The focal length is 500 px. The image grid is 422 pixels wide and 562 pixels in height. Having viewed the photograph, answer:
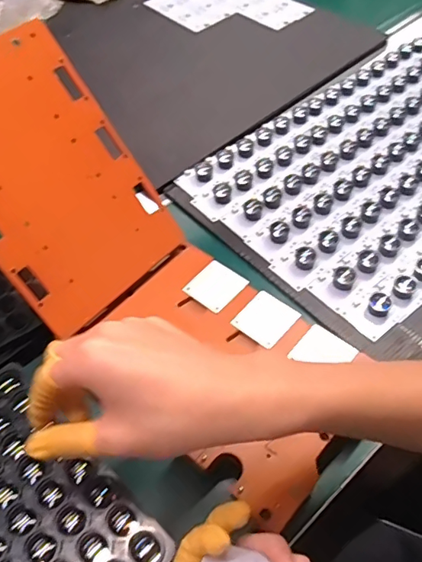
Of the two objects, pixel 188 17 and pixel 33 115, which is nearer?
pixel 33 115

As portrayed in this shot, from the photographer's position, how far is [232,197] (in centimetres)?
59.6

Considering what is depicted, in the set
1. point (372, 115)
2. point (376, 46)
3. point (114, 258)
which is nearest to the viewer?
point (114, 258)

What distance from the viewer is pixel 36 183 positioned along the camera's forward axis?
0.429 meters

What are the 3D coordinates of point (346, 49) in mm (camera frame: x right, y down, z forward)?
(203, -349, 780)

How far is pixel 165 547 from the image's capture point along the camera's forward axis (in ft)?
1.016

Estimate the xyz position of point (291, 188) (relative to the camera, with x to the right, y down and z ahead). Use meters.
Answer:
(0.093, -0.106, 0.592)

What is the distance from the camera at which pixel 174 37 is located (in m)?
0.803

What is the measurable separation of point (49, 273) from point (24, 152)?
104mm

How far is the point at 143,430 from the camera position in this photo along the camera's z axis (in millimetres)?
268

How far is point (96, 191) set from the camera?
456 millimetres

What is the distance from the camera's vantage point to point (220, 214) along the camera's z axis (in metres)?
0.580

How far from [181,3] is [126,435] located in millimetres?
811

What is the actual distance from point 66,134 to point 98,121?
0.112 ft

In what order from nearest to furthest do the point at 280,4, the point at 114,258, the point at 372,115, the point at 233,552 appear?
1. the point at 233,552
2. the point at 114,258
3. the point at 372,115
4. the point at 280,4

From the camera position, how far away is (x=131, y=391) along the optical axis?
0.882 ft

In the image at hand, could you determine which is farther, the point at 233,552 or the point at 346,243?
the point at 346,243

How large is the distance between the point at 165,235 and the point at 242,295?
9.7cm

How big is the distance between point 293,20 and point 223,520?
79.8cm

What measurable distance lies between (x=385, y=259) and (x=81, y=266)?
0.309m

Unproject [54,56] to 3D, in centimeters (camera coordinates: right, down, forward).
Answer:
(-13.6, -19.3, 44.1)

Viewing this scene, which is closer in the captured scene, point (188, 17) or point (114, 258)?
point (114, 258)

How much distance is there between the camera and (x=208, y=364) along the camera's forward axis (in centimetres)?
28.7
